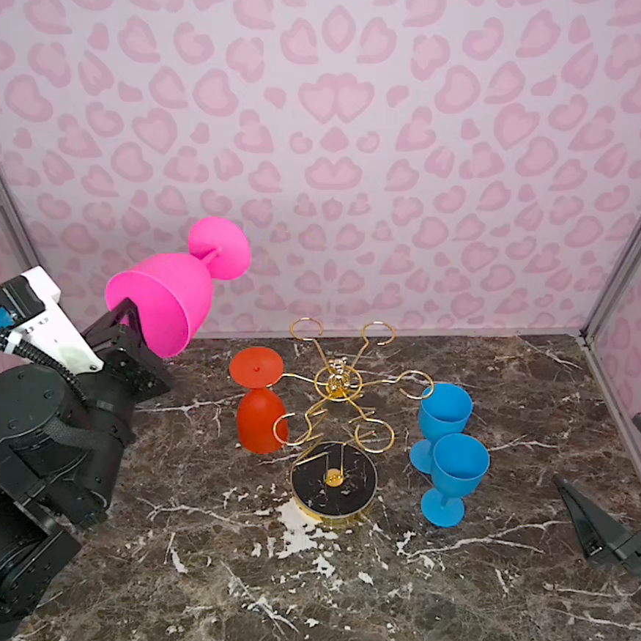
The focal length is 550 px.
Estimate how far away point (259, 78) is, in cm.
86.4
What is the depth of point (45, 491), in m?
0.359
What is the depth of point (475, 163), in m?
0.967
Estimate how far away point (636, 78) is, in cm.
86.2
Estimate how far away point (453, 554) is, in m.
0.909
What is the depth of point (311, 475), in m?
0.976
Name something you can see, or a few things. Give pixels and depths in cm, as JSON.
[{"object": "gold wire glass rack", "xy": [335, 471], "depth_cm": 97.6}]
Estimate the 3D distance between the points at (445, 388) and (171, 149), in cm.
62.1
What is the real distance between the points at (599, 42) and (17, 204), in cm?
100.5
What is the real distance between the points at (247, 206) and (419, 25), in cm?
40.5
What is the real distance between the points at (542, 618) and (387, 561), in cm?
24.5
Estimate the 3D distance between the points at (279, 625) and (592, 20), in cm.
101.4
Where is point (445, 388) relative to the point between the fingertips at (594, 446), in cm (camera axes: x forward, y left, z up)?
40.1, 3.3, 4.8
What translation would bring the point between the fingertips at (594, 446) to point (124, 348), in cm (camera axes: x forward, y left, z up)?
-7.4, 40.8, 8.6
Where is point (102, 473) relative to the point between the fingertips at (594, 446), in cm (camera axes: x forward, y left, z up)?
-10.0, 41.6, -0.8
